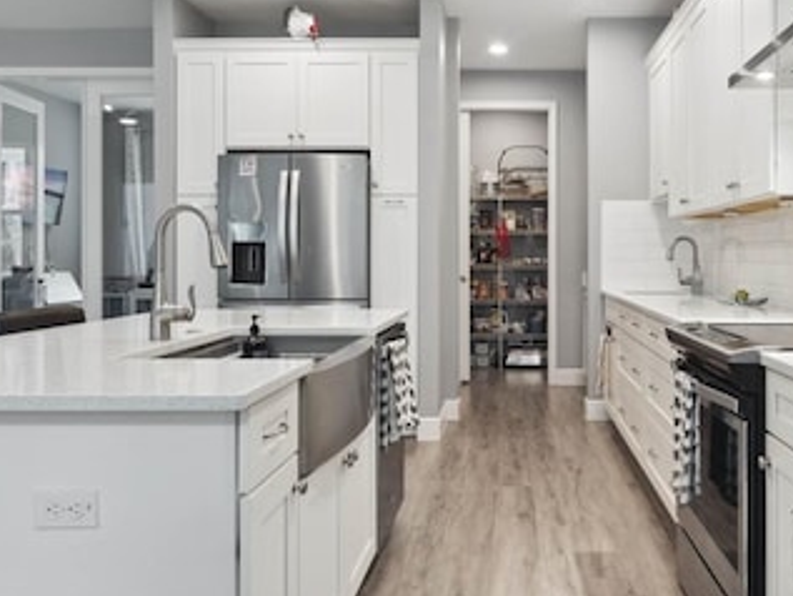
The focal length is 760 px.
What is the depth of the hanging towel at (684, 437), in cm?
230.1
